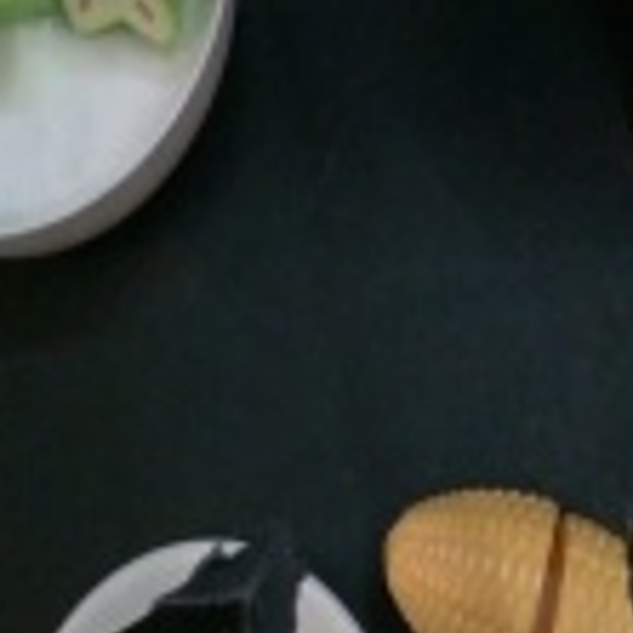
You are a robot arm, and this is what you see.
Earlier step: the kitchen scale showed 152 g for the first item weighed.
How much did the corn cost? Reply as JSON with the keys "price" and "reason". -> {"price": null, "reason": "The photo can't show what the corn cost."}
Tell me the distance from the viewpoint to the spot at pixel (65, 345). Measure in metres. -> 0.251 m
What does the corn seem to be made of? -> The corn seems to be made of plastic, like a toy.
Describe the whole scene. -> A dark surface holds a yellow ear of corn with a split across it at the lower right. At the upper left is part of a round white dish with something green in it. Another round white item is at the bottom, partly covered by a black shape that is probably the gripper.
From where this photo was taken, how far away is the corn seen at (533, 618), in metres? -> 0.191 m
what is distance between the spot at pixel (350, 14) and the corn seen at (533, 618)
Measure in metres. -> 0.146 m
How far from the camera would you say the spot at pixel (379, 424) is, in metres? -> 0.239 m
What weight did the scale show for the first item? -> The scale showed 152 g for the first item.
